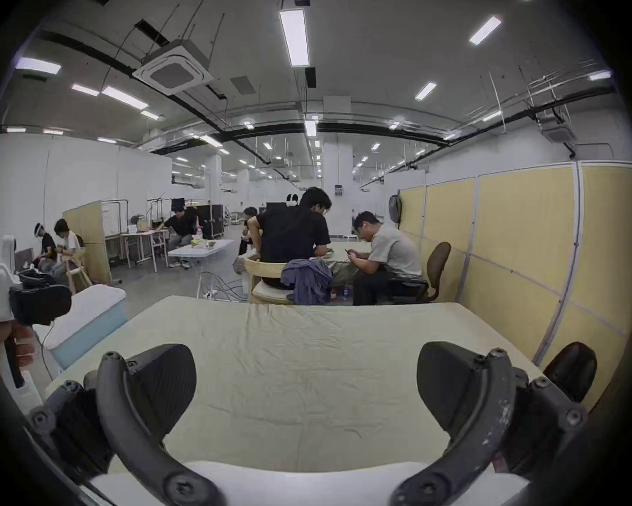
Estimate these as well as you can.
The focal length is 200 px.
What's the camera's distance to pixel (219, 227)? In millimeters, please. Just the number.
6500

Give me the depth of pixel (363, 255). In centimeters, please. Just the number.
179.1

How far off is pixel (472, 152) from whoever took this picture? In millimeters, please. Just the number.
4648

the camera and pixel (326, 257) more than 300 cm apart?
No

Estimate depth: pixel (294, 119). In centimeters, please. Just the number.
537.0

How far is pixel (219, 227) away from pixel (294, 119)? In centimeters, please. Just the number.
450.4

